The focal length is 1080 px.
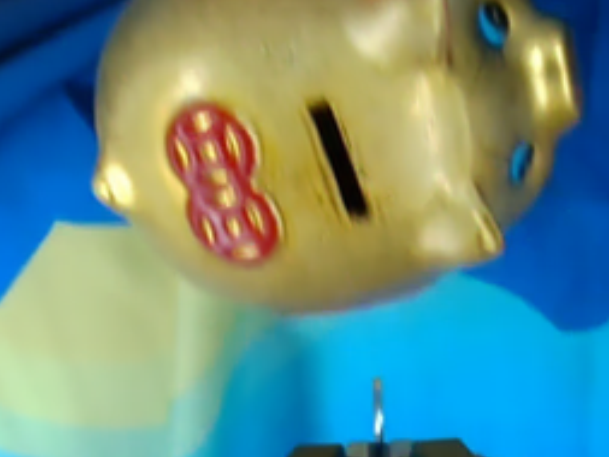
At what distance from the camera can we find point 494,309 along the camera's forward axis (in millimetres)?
460

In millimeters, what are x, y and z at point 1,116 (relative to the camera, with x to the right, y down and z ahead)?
(-124, -46, 457)

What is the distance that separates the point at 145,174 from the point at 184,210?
0.054 feet

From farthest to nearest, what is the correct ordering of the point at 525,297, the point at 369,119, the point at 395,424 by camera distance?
the point at 395,424, the point at 525,297, the point at 369,119

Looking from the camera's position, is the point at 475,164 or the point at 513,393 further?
the point at 513,393

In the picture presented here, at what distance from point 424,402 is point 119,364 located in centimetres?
14.2

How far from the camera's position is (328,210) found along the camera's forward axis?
0.33 meters

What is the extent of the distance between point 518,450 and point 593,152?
0.14 meters

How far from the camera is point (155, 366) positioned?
509 millimetres

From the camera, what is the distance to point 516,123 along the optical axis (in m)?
0.34

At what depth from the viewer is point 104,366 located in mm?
515

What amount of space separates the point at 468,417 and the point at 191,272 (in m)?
0.18

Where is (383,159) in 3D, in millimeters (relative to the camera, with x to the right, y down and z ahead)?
(23, -20, 316)

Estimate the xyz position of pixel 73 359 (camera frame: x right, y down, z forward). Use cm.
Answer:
(-10.6, 6.0, 51.7)

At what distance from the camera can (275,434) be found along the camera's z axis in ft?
1.67

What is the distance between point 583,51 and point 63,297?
0.26m

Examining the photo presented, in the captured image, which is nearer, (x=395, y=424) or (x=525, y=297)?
(x=525, y=297)

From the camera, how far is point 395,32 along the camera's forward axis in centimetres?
30.4

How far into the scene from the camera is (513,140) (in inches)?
13.22

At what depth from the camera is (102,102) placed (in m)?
0.35

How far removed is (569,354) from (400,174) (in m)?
0.18

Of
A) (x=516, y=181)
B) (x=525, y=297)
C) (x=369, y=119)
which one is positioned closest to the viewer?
(x=369, y=119)

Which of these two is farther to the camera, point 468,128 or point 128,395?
point 128,395
